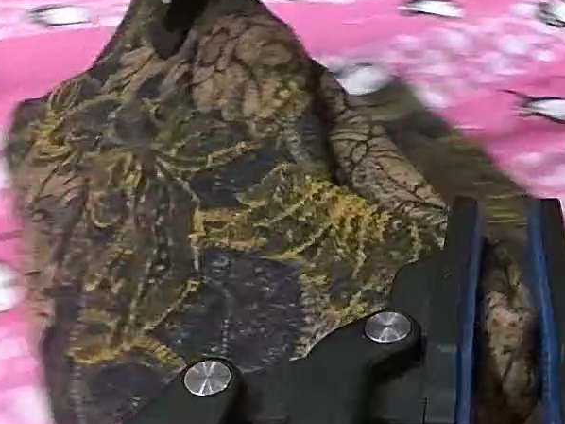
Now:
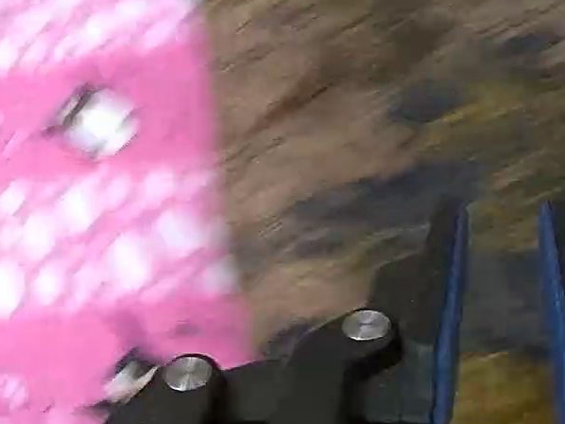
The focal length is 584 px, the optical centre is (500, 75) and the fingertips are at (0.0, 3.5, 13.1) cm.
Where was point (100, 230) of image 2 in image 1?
[3, 382]
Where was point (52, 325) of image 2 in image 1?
out of view
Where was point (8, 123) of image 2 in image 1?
out of view
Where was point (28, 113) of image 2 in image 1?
out of view
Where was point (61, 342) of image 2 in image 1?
out of view
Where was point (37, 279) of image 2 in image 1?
out of view
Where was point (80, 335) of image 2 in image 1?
out of view
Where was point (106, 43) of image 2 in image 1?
out of view
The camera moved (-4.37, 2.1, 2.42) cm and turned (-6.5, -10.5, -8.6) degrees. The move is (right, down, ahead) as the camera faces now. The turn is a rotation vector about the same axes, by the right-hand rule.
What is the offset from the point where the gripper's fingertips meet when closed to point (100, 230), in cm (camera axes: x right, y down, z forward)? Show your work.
In image 1: (3, 382)
Lens distortion: too large to triangulate
Depth by eye ≈ 18.5 cm
Right of the camera ≈ -15.8 cm
Down from the camera ≈ 6.1 cm
Offset = (right, down, depth) - fingertips = (-15.8, 6.1, 18.5) - (0.0, 3.5, 13.1) = (-15.8, 2.6, 5.4) cm
Between the fingers? no
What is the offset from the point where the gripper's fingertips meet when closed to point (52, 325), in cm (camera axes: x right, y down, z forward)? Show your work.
In image 1: out of view, so can't triangulate
Depth by eye ≈ 15.3 cm
Right of the camera ≈ -16.6 cm
Down from the camera ≈ 9.2 cm
Offset = (right, down, depth) - fingertips = (-16.6, 9.2, 15.3) - (0.0, 3.5, 13.1) = (-16.6, 5.7, 2.2) cm
Between the fingers? no
